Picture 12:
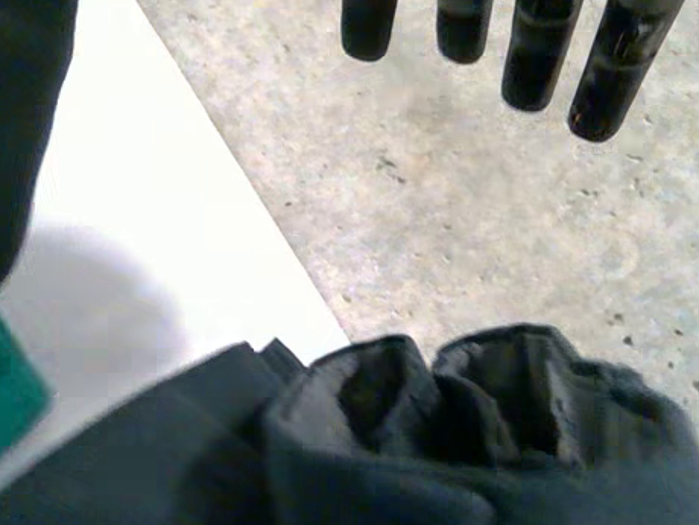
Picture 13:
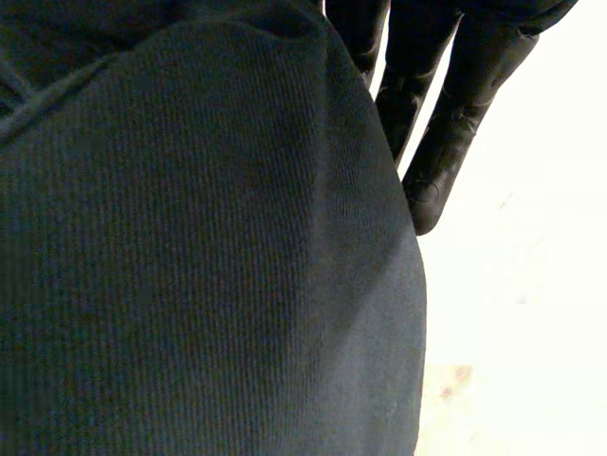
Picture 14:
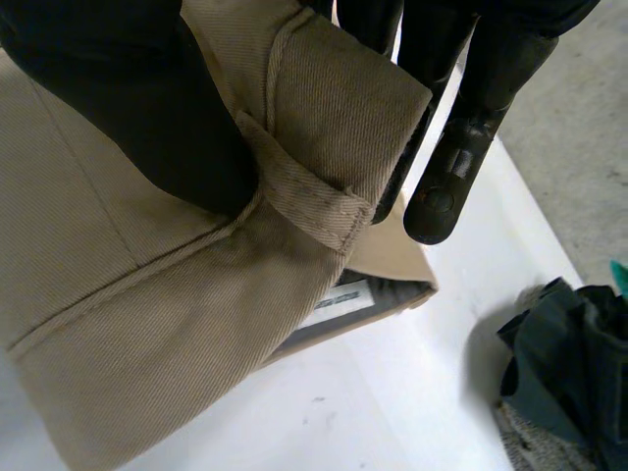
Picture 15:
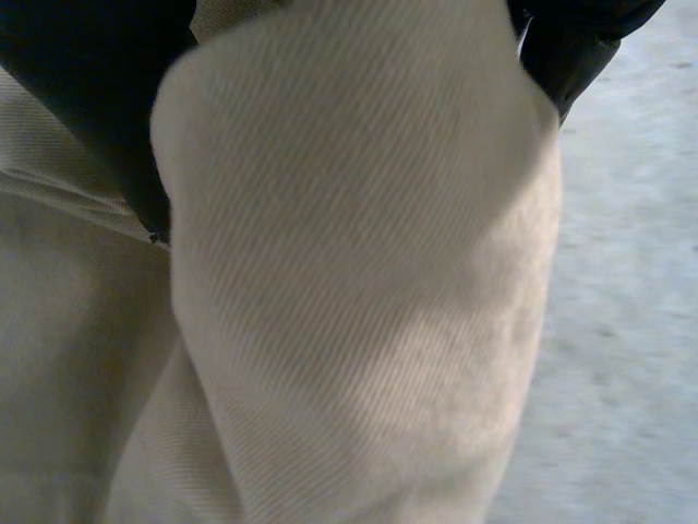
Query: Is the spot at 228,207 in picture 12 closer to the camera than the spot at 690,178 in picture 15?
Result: yes
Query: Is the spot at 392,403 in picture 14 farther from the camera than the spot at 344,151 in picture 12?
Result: no
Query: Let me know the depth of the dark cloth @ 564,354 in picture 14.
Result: 24.9cm
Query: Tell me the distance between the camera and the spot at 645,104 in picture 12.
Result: 45.9cm
